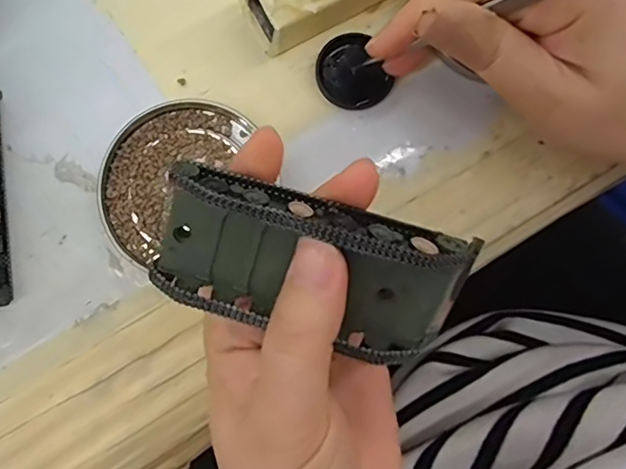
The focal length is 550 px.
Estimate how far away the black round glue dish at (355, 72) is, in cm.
25.7
